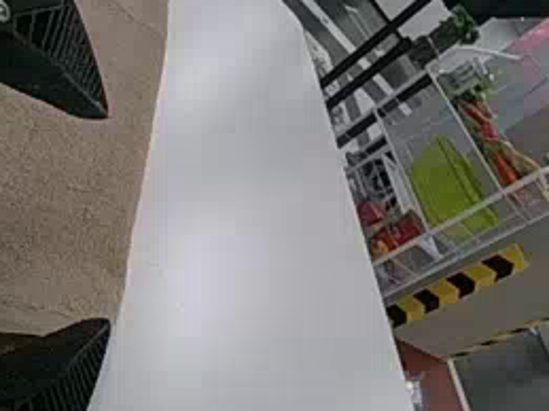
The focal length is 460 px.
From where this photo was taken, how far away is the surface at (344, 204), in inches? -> 26.6 in
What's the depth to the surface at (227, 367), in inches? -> 13.0 in
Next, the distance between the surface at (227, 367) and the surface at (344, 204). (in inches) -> 15.3 in
